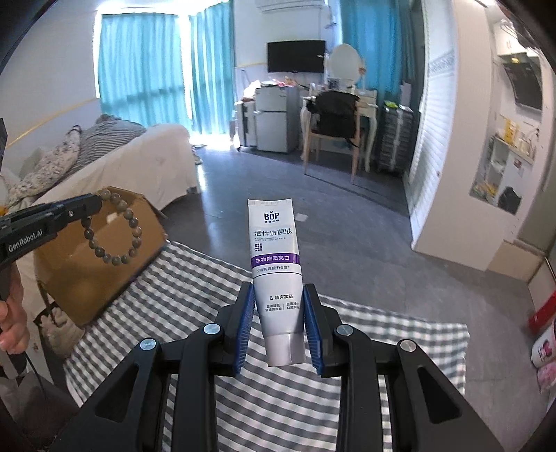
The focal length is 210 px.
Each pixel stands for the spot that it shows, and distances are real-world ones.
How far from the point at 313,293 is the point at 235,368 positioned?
0.056 m

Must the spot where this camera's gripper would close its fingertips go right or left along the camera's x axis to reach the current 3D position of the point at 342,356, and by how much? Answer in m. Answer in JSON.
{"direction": "right", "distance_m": 0.022}

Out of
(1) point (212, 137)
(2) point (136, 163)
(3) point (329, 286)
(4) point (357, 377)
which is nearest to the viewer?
(4) point (357, 377)

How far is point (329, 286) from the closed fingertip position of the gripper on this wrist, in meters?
0.871

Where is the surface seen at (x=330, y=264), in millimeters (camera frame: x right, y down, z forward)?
(271, 155, 1050)

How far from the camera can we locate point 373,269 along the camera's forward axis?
1.007m

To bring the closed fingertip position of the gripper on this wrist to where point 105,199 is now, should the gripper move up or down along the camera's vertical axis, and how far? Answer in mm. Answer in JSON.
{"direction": "up", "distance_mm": 70}

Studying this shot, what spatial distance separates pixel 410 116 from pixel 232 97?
2.368 m

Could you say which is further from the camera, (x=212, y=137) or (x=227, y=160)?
(x=212, y=137)

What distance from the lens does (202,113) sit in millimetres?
2982

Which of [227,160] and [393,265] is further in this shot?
[227,160]

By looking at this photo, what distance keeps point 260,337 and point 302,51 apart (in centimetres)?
272.1

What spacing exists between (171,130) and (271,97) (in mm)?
1298

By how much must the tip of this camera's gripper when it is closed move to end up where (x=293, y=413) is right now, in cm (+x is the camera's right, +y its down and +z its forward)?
(1.8, 16.5, 4.8)

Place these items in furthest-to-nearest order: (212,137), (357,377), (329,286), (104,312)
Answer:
(212,137)
(329,286)
(104,312)
(357,377)

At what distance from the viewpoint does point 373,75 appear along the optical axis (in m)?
1.677

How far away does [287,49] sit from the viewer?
1831 millimetres

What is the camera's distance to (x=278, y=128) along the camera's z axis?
7.320 ft

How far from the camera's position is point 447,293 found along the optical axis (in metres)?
0.829

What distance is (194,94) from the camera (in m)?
2.784

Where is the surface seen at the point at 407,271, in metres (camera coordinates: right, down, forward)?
(0.692, 0.200, 0.976)

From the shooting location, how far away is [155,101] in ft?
7.614

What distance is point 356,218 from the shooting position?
53.17 inches

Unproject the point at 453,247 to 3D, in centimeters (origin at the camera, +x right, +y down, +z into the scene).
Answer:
(103.5, 8.1, 94.4)

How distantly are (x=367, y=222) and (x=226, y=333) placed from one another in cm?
139.8

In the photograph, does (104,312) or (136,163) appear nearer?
(104,312)

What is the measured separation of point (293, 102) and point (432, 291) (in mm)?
2289
